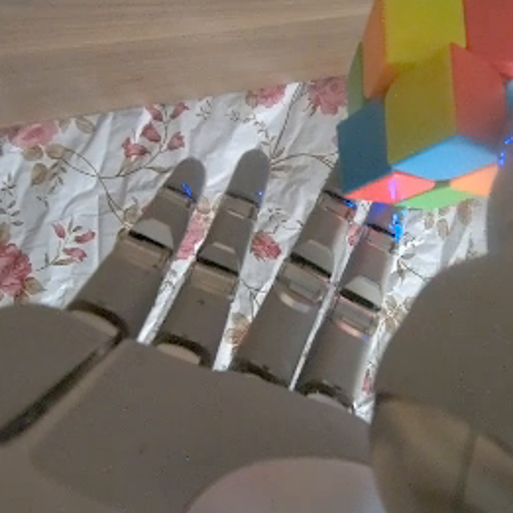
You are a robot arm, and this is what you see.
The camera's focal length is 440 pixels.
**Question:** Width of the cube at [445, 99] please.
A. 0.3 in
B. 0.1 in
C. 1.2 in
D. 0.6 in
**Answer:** C.

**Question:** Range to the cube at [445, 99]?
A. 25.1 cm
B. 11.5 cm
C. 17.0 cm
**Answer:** B.

